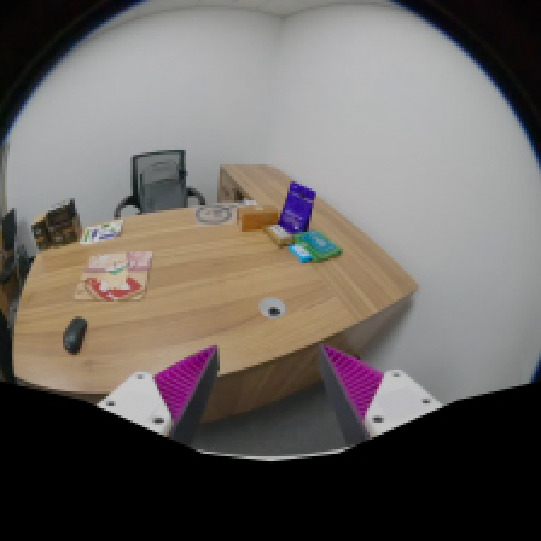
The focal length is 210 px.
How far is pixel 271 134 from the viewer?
1.655m

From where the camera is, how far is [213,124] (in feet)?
4.916

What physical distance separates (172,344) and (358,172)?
1.196 meters

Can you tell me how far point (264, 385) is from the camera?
59.5 cm

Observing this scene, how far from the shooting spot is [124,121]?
3.506 feet

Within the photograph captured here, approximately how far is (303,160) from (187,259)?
122.3 centimetres

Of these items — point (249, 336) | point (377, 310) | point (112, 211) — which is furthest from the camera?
point (112, 211)

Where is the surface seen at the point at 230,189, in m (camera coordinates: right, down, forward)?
(-0.275, -0.549, 1.366)

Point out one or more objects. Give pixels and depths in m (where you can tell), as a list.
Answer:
- tabletop [218,303]: 0.525 m
- mouse [76,334]

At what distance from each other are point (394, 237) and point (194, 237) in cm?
94.3

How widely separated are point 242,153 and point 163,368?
195.7 centimetres

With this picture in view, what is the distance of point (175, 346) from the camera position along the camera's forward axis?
40.6 cm

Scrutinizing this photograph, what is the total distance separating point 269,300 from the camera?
0.567 meters

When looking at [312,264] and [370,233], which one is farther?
[370,233]

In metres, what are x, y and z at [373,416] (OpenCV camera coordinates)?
(0.043, 0.062, 0.064)

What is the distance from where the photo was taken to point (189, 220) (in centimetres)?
79.1

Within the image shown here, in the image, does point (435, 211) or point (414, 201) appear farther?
point (414, 201)

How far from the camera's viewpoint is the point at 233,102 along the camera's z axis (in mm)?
1420
